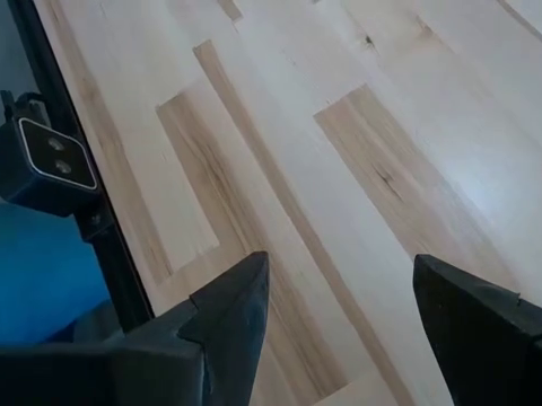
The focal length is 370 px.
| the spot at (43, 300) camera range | 53.8 cm |
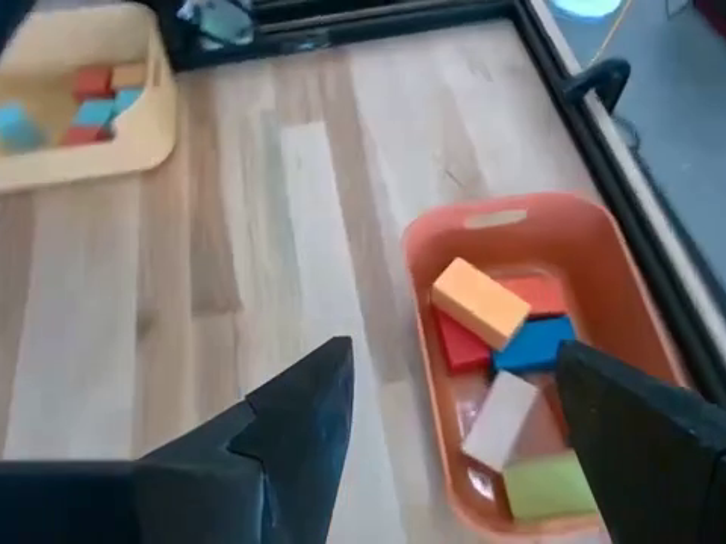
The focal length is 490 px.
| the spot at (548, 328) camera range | 33.7 cm |
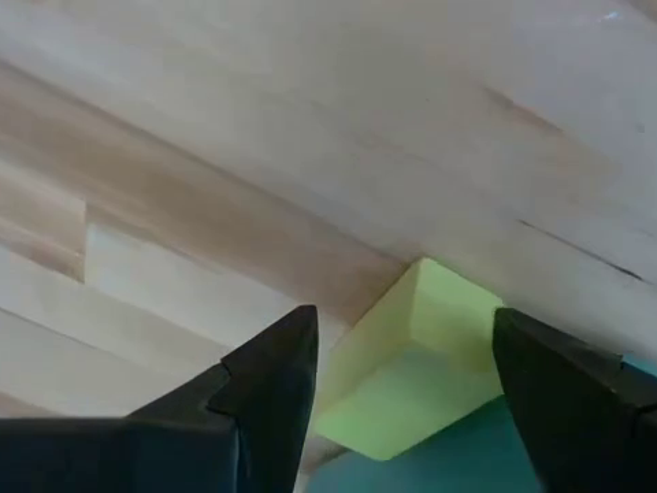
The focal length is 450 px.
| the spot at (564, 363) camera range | 7.0 cm |
